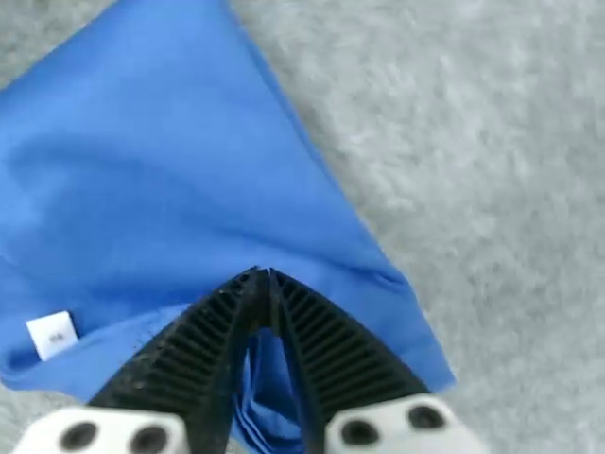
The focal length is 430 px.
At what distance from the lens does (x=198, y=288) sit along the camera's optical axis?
0.173m

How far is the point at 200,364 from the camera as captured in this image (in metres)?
0.092

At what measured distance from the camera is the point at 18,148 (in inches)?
5.65

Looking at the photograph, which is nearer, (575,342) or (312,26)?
(312,26)

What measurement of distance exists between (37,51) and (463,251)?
0.185 metres

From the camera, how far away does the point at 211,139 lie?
0.154m

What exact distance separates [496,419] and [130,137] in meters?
0.226

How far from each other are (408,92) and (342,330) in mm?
101

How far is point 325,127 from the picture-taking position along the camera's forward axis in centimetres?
16.6

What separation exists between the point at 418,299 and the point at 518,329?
0.053 m

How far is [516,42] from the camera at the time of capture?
15.7 cm

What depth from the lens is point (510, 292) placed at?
198 mm

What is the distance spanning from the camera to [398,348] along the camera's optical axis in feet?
0.600

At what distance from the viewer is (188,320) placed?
106 millimetres

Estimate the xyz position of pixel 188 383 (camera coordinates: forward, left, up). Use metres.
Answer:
(0.087, 0.022, -0.033)

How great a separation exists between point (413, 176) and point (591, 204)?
0.256 ft

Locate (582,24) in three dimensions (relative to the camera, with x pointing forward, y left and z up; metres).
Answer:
(0.155, -0.103, 0.071)

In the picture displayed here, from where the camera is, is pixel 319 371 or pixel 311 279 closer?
pixel 319 371

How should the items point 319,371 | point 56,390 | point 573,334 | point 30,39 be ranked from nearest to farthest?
point 319,371
point 30,39
point 56,390
point 573,334

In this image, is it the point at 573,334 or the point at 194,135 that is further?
the point at 573,334

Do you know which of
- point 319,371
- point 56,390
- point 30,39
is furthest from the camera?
point 56,390

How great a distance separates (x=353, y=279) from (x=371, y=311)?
0.054ft

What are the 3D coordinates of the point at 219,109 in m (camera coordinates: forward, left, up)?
(0.150, 0.027, 0.039)
